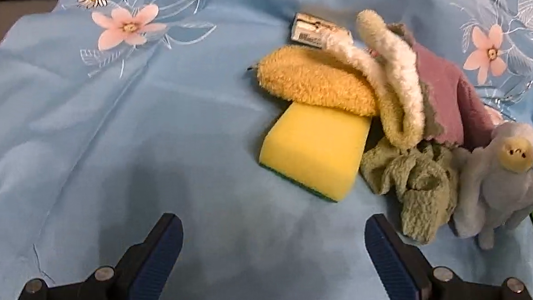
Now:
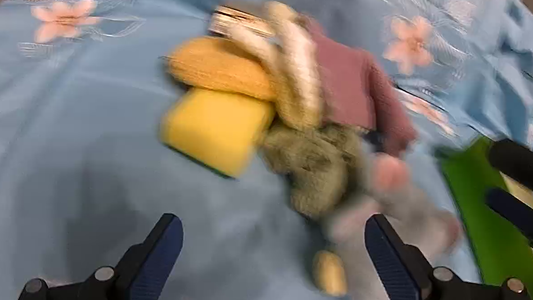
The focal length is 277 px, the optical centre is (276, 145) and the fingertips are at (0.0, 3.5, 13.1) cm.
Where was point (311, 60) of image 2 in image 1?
[413, 72]
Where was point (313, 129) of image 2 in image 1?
[415, 147]
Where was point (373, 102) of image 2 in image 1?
[461, 116]
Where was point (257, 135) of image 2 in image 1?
[362, 154]
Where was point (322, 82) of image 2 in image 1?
[424, 96]
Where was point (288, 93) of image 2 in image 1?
[393, 109]
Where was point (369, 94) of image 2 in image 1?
[458, 108]
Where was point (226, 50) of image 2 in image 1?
[320, 61]
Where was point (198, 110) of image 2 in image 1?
[298, 127]
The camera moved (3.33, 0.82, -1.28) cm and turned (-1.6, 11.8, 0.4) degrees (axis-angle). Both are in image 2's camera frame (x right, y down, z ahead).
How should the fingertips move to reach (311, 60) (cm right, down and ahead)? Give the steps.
Same point in image 1: (413, 72)
Lens distortion: too large to triangulate
Estimated depth ≈ 18.9 cm
Right of the camera ≈ 2.4 cm
Down from the camera ≈ -6.0 cm
From the fingertips = (right, down, depth) − fingertips = (2.4, -6.0, 18.9) − (0.0, 3.5, 13.1) = (2.4, -9.5, 5.8) cm
Between the fingers? no
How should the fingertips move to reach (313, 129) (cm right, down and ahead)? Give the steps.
Same point in image 1: (415, 147)
Lens distortion: too large to triangulate
Estimated depth ≈ 21.1 cm
Right of the camera = (x − centre x) × depth ÷ focal length = (313 − 276) × 21.1 ÷ 277 = 2.8 cm
Down from the camera = (y − centre y) × depth ÷ focal length = (129 − 145) × 21.1 ÷ 277 = -1.2 cm
From the fingertips = (right, down, depth) − fingertips = (2.8, -1.2, 21.1) − (0.0, 3.5, 13.1) = (2.8, -4.7, 8.0) cm
Between the fingers? no
